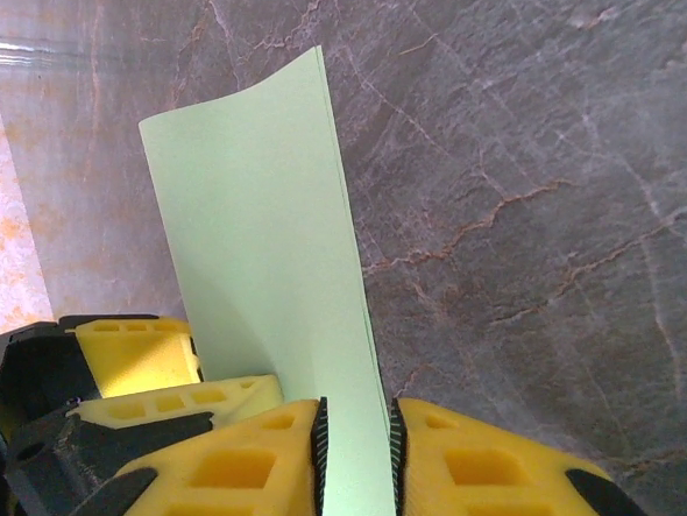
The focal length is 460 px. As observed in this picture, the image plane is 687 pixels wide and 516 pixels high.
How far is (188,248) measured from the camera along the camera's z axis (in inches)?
7.08

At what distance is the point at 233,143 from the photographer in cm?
16.0

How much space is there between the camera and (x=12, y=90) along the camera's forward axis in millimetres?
518

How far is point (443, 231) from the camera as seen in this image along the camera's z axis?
0.102m

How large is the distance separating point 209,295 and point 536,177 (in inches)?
5.25

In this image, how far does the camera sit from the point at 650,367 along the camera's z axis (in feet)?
0.245

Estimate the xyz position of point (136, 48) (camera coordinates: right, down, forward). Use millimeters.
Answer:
(-98, -100, 216)

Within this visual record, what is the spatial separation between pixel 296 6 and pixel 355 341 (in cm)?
9.6

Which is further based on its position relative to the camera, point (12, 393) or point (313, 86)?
point (12, 393)

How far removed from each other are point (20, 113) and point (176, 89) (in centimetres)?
43.5

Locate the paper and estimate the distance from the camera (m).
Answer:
[262,241], 0.156 m

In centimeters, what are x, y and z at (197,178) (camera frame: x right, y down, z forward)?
(-5.5, -3.0, 17.2)

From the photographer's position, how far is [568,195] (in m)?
0.079

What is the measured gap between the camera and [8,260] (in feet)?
2.155

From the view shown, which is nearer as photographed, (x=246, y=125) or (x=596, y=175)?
(x=596, y=175)

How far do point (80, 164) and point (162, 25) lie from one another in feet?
0.650

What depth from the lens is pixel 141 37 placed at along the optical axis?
209 mm

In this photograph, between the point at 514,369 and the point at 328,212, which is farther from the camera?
the point at 328,212
